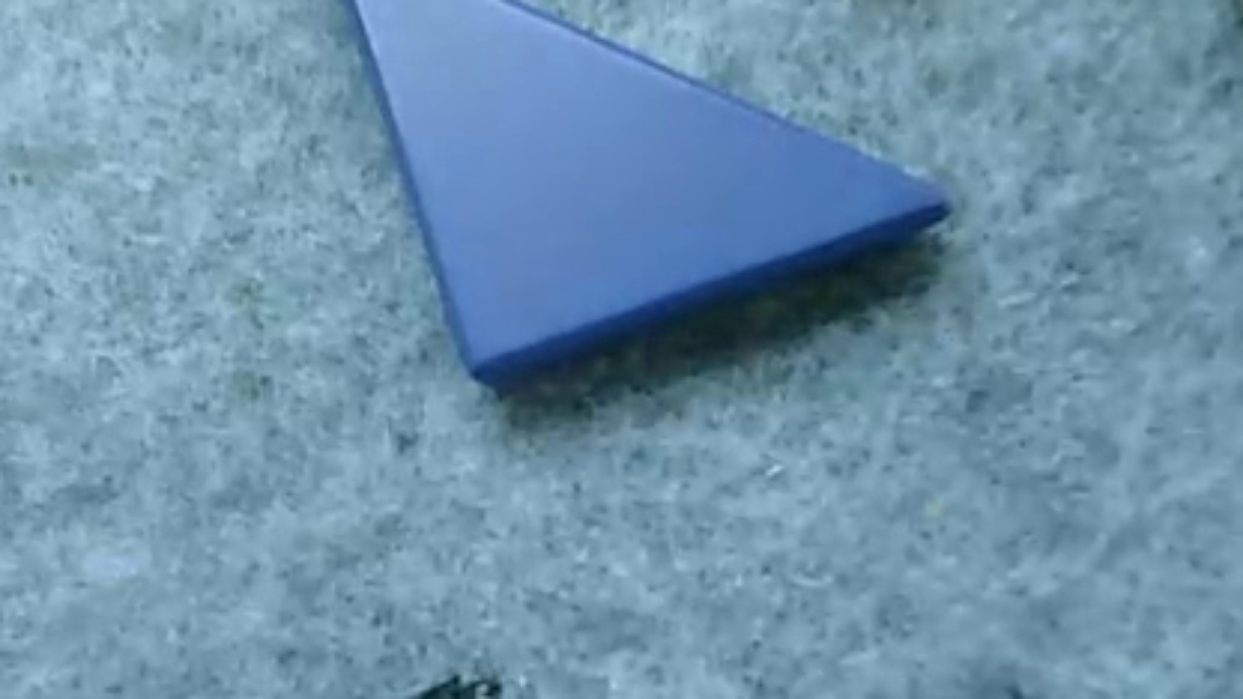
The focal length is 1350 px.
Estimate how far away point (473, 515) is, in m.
0.13
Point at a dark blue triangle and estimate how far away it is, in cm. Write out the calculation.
Pixel: (608, 168)
Endpoints: (496, 387), (641, 56)
Span in pixels = sqrt((641 - 496)^2 + (387 - 56)^2) = 361 px
Real span ≈ 3.3 cm
Depth = focal length * real span / span in pixels = 1350 * 3.3 / 361 = 12.3 cm
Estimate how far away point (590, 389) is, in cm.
13.3
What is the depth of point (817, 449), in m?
0.13
